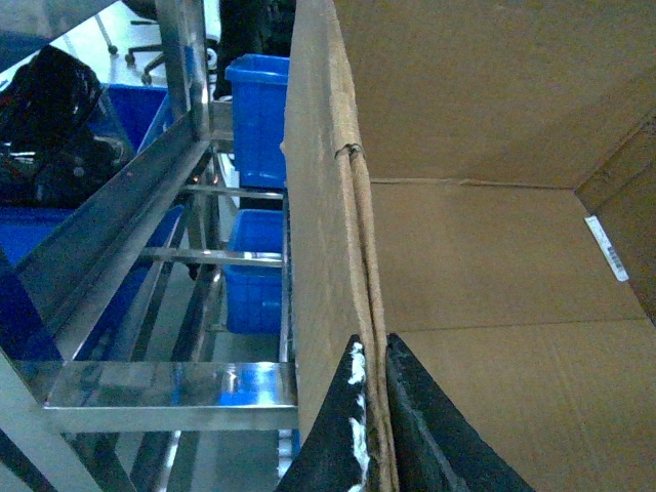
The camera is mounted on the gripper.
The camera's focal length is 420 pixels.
The Euclidean distance from the small white label seen at (607, 249) to the surface at (370, 363) measures 38 cm.
The 3D distance between the surface at (449, 464) and the surface at (567, 82) comes to 32 cm.
Measured in 3D, the distance from the surface at (413, 467) to the surface at (120, 318) is 47 cm.
The small white label seen at (607, 249) sits 38 cm from the camera.
Measured from the camera, the surface at (551, 280) is 35 cm away.
Out of the surface at (494, 80) and the surface at (120, 318), closest to the camera is the surface at (494, 80).
Along the camera's viewing axis, the surface at (413, 467) is 8 cm out.
